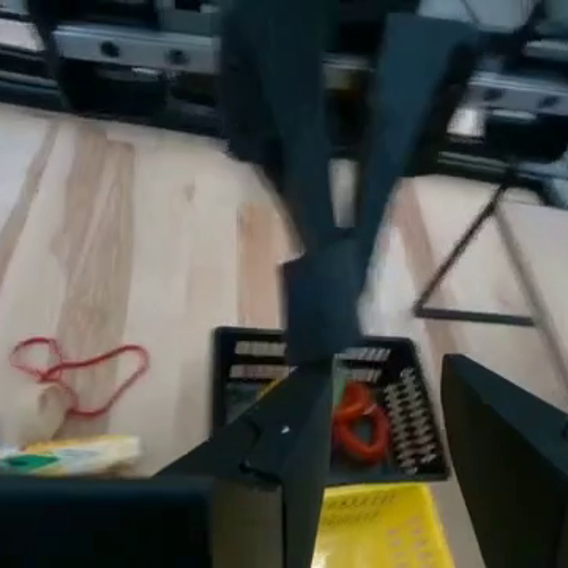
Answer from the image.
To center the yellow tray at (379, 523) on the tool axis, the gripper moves 0.6 in to the right and 8.6 in down.
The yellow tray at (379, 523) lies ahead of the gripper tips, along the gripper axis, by 6.8 in.
